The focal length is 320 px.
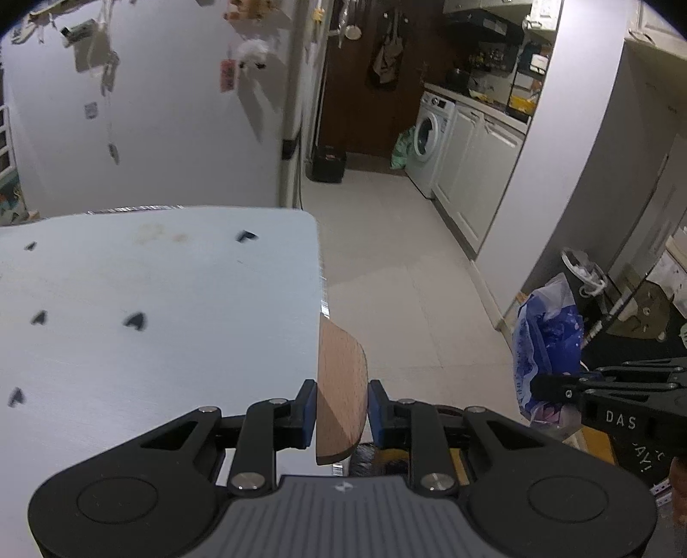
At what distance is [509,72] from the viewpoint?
167.9cm

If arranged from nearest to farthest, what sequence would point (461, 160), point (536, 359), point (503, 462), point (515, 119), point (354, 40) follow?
point (503, 462), point (536, 359), point (515, 119), point (461, 160), point (354, 40)

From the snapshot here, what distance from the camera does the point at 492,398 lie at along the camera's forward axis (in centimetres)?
117.9

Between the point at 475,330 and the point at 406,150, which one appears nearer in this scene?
the point at 475,330

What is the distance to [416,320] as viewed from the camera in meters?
1.421

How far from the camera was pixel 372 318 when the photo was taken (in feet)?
4.570

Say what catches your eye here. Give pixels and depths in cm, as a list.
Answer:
- round bin (582, 274): 100.0 cm
- white table (171, 308): 31.4 cm
- washing machine (430, 138): 214.5 cm
- black bin (327, 161): 220.1 cm
- tiled floor (387, 257): 172.5 cm
- white wall (171, 108): 70.9 cm

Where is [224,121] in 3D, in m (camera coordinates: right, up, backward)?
(-0.347, 0.569, -0.776)

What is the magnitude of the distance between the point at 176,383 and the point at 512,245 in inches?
58.70

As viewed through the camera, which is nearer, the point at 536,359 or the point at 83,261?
the point at 536,359

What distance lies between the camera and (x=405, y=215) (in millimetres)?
2120

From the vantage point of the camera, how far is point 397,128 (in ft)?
8.641

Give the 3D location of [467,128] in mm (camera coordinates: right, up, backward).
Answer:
(795, 1179, -1673)

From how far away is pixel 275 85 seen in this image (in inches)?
28.37

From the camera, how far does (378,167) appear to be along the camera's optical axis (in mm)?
2721

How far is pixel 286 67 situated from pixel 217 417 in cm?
94.2

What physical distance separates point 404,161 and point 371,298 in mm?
1857

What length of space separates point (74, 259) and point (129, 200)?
738 millimetres
